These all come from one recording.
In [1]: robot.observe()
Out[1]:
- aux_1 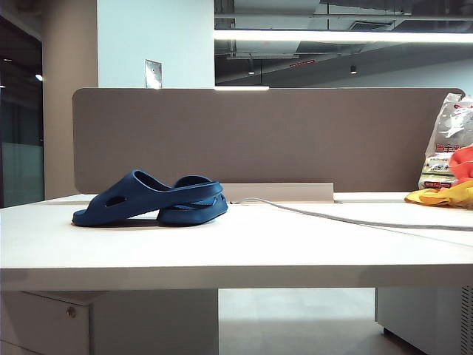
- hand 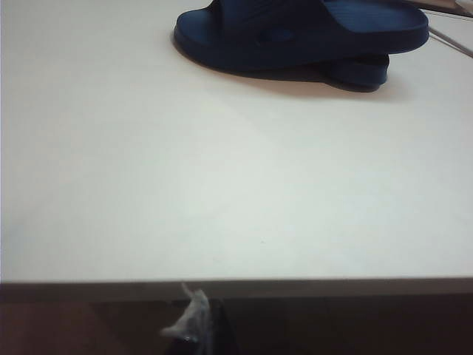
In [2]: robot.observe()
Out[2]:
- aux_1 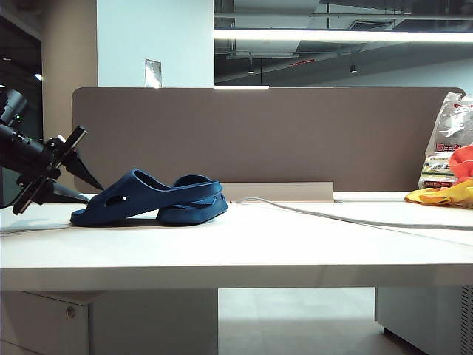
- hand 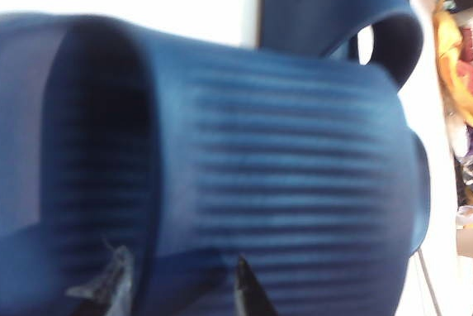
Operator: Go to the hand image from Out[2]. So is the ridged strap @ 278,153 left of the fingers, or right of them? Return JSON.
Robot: {"value": "right"}
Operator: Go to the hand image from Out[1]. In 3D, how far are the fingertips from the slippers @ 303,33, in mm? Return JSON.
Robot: {"value_mm": 314}
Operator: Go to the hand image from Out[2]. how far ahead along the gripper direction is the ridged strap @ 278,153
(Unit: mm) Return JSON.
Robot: {"value_mm": 28}
